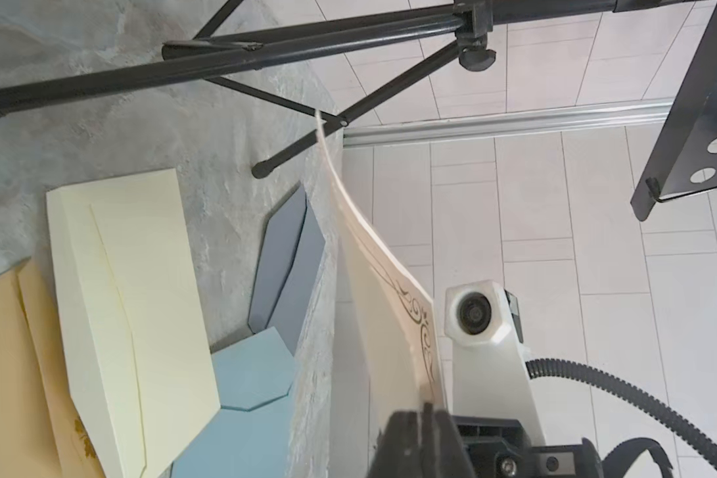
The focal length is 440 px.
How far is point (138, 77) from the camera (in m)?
0.253
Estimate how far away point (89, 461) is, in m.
0.296
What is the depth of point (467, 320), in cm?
27.3
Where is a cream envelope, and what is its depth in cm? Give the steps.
Position in the image: (131, 321)
Edge pixels: (103, 180), (159, 474)
Span in pixels = √((159 − 103)² + (474 − 180)²) = 299 px
True span ≈ 22.3 cm
Distance = focal length × true span / span in pixels = 440 × 22.3 / 299 = 32.8 cm
